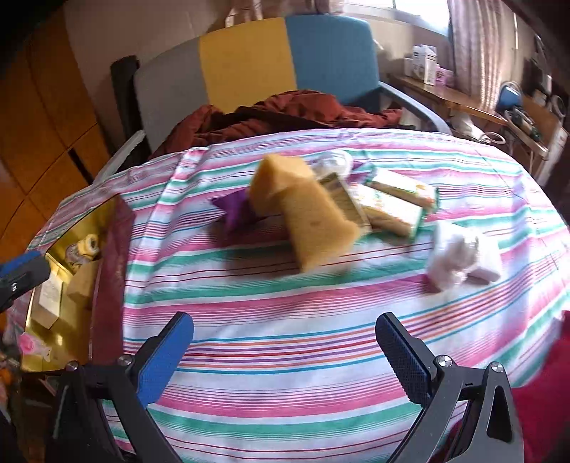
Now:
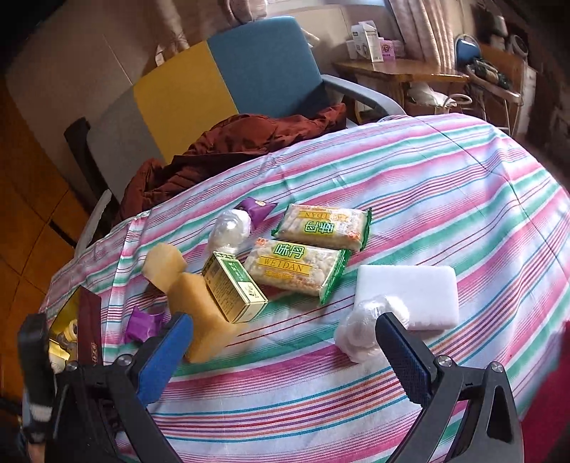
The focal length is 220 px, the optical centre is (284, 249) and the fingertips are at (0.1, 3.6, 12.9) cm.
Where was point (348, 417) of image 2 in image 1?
[436, 336]
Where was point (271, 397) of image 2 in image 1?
[371, 315]
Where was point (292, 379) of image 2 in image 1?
[389, 299]
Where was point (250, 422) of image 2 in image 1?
[348, 342]
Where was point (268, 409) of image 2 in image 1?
[368, 327]
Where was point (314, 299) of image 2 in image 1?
[402, 238]
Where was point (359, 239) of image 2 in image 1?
[433, 204]
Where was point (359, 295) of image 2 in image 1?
[440, 239]
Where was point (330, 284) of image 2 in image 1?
[415, 228]
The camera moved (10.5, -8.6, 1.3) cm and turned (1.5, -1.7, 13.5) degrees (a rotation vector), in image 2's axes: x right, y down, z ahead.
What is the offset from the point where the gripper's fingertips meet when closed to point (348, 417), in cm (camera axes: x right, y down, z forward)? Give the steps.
Match in image 1: (436, 336)
Lens distortion: too large to triangulate
Depth by eye: about 13.2 cm
Right of the camera: about 5.2 cm
Down from the camera: about 13.4 cm
From the fingertips = (right, down, depth) - fingertips = (5.2, 13.4, 13.2) - (0.1, 3.6, 12.9) = (5.1, 9.8, 0.3) cm
Between the fingers? no
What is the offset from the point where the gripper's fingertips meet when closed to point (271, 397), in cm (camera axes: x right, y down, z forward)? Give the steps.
Match in image 1: (371, 315)
Lens distortion: too large to triangulate
Depth by eye: about 16.0 cm
Right of the camera: about -1.1 cm
Down from the camera: about 12.9 cm
From the fingertips = (right, down, depth) - fingertips = (-1.1, 12.9, 16.0) - (0.1, 3.6, 12.9) = (-1.2, 9.3, 3.1) cm
Between the fingers? no
